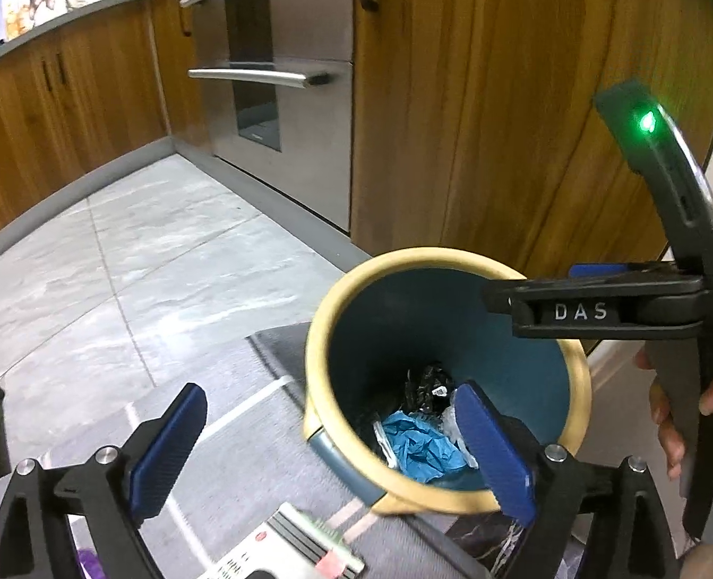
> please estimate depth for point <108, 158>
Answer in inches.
The depth is 37.7 in.
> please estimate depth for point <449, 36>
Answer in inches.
The depth is 10.6 in.
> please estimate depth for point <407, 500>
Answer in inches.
The depth is 6.8 in.
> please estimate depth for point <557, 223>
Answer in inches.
The depth is 12.0 in.
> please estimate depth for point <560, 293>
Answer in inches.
The depth is 4.3 in.
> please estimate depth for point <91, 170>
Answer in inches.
The depth is 36.3 in.
